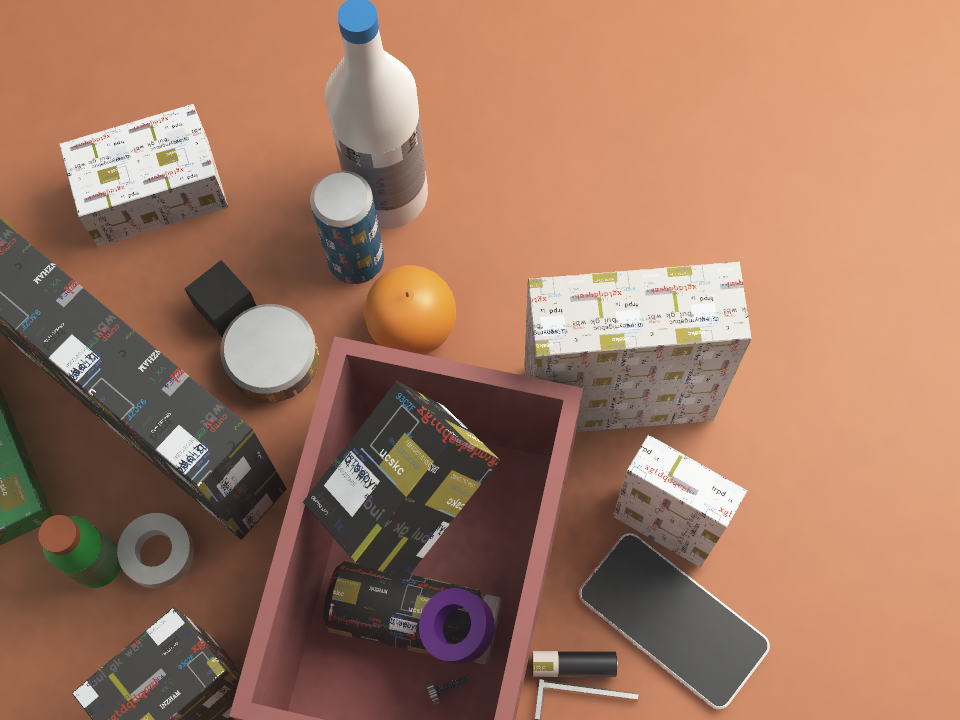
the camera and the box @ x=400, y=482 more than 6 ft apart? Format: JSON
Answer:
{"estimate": false}
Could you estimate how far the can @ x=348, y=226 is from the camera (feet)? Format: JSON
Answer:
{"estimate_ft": 4.0}
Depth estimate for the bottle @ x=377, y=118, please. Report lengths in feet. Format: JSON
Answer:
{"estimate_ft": 3.8}
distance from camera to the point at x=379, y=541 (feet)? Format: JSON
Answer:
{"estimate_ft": 3.4}
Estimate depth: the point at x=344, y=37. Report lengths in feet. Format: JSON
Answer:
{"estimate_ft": 3.6}
